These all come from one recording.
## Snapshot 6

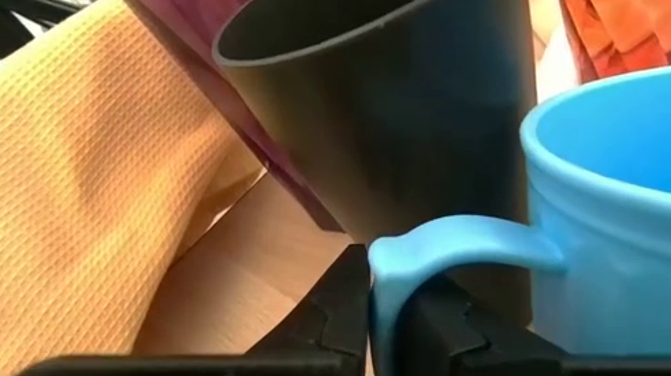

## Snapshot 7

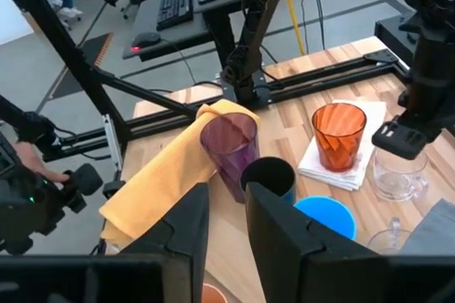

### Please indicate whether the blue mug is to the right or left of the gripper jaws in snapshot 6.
right

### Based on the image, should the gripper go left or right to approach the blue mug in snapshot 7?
right

